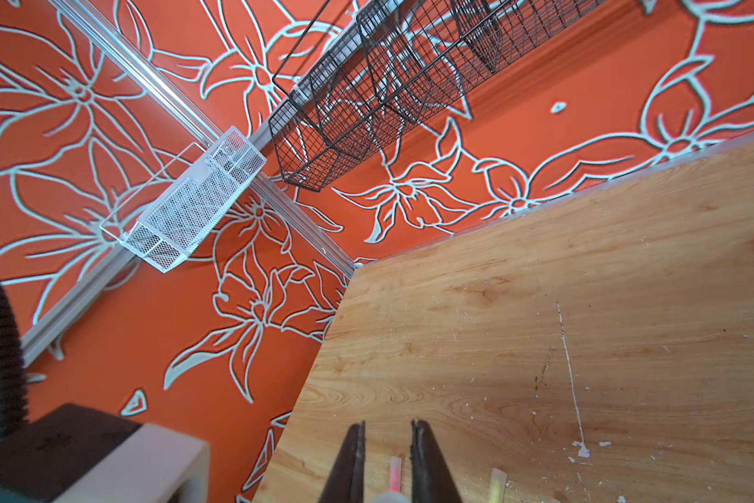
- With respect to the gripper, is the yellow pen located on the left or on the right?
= right
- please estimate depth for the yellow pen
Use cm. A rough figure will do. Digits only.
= 35
